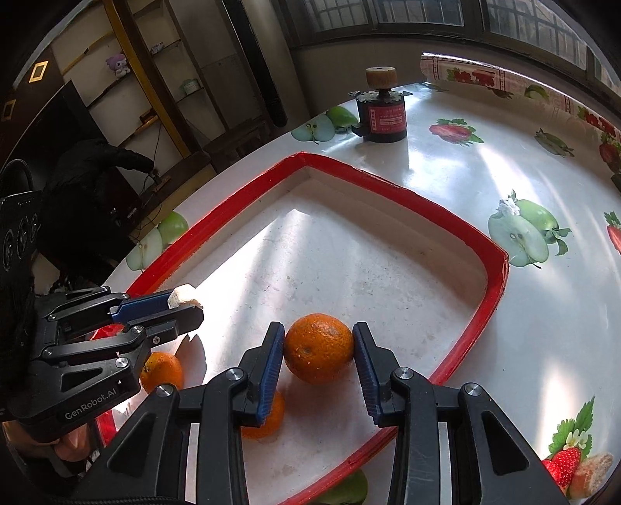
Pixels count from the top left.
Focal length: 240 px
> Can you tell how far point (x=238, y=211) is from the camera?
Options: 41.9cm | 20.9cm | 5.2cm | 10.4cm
20.9cm
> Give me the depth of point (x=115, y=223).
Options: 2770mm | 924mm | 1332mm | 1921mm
1332mm
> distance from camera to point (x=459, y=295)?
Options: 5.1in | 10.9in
5.1in
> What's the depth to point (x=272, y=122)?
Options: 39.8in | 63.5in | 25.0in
63.5in
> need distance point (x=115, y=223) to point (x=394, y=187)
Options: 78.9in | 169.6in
78.9in
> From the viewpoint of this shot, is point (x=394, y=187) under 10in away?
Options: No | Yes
Yes
